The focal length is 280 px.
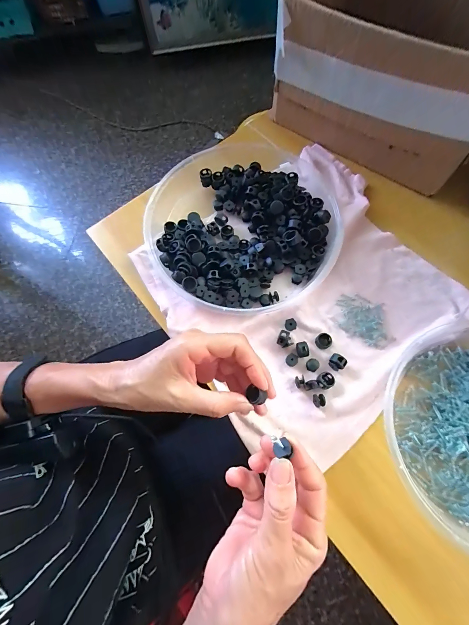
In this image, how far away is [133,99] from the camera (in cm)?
110.7

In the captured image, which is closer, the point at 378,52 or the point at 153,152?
the point at 378,52

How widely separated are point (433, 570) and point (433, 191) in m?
0.421

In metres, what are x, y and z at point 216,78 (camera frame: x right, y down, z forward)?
(-0.073, -0.964, 1.144)

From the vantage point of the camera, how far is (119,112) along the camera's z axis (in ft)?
3.728

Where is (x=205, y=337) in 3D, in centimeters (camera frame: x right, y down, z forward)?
(-2.3, 2.0, 22.6)

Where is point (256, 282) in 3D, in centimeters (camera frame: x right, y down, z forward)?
(2.6, -3.7, 33.4)

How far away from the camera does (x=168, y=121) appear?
115.5 cm

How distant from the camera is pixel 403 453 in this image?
27.8 cm

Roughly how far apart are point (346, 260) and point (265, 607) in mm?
326

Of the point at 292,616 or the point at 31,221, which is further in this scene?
the point at 31,221

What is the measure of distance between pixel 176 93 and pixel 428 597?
149.5cm

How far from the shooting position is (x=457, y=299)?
0.326 m

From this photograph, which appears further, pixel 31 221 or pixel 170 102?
pixel 170 102

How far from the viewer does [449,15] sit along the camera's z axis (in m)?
0.383

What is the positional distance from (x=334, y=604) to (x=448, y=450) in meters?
0.695

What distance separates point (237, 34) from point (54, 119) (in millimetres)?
836

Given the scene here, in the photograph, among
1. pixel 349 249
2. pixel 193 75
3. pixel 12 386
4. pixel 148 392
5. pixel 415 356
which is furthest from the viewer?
pixel 193 75

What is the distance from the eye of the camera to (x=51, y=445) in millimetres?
258

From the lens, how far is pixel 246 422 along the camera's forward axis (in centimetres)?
29.3

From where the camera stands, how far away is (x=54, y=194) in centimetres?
105.5

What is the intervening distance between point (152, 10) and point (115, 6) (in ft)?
0.858

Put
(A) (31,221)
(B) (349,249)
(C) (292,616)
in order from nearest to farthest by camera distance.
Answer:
(B) (349,249)
(C) (292,616)
(A) (31,221)
